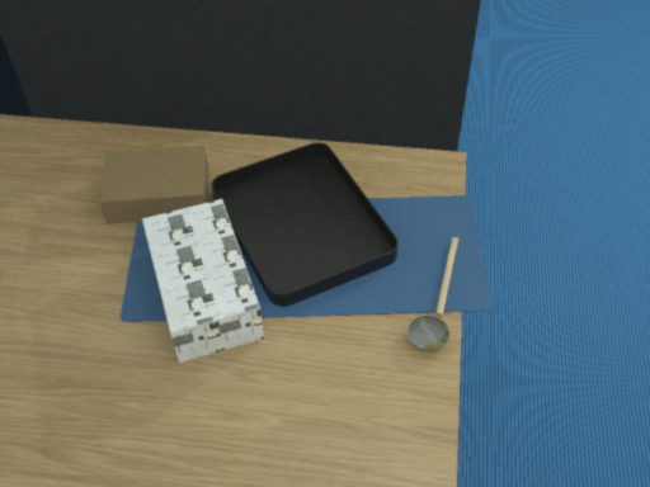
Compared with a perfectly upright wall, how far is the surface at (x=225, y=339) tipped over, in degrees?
About 0°
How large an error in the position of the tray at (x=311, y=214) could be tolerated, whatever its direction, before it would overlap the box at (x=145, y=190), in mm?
About 8 mm
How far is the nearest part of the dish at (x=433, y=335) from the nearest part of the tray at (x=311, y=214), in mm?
About 102 mm
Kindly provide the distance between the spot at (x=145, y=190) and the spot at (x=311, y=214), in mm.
About 249 mm
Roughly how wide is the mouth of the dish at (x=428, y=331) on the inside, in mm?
About 51 mm
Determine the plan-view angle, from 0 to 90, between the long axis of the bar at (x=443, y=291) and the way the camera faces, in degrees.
About 16°
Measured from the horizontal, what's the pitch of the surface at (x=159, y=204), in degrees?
About 89°
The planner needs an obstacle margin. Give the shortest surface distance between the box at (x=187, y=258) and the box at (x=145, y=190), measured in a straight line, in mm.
About 40 mm
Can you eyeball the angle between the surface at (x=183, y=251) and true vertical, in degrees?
About 90°
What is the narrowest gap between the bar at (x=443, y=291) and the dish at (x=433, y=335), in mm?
About 9 mm
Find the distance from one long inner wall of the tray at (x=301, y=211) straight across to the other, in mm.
About 196 mm
